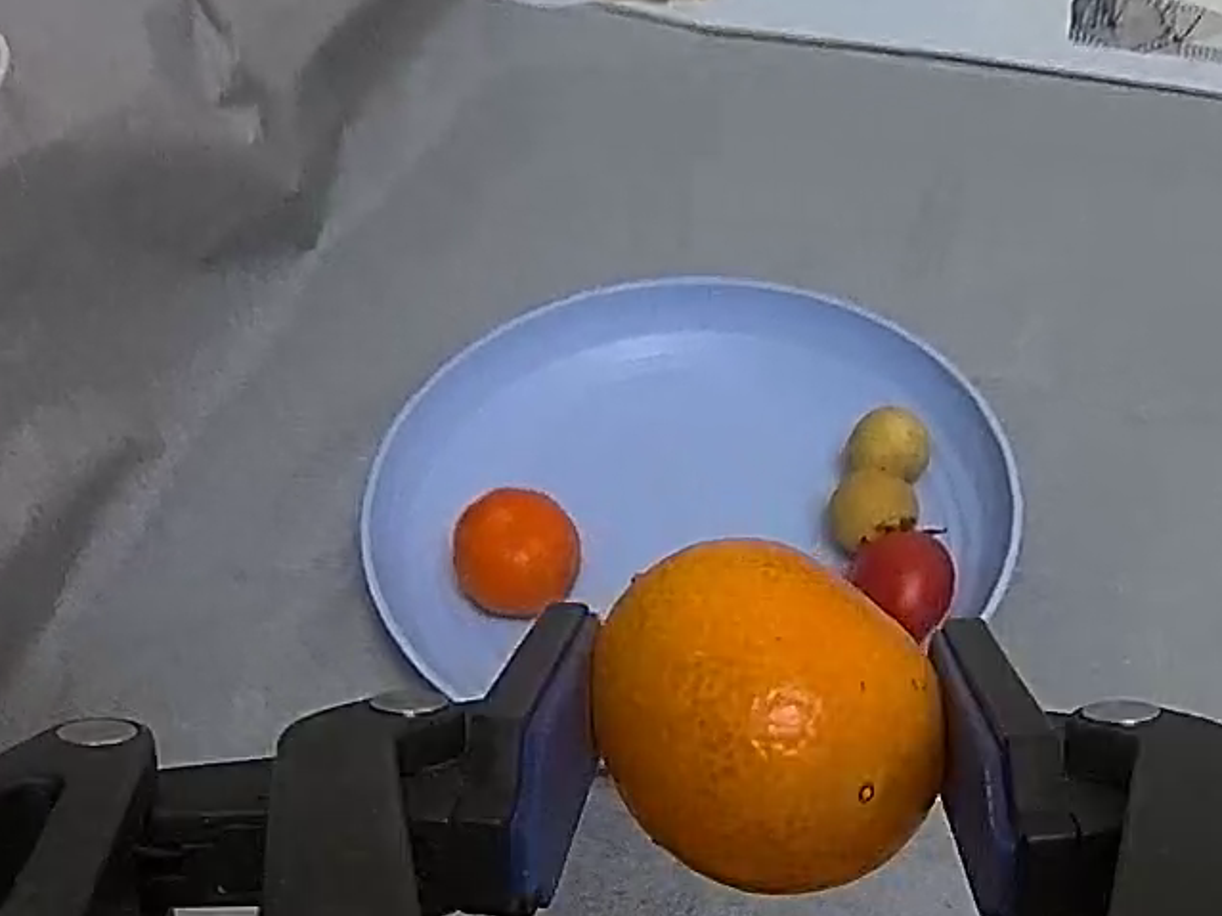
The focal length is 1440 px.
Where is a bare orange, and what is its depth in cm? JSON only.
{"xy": [765, 712], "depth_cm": 11.4}
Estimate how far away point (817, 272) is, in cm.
54.2
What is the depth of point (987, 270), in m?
0.538
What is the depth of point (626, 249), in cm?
55.6
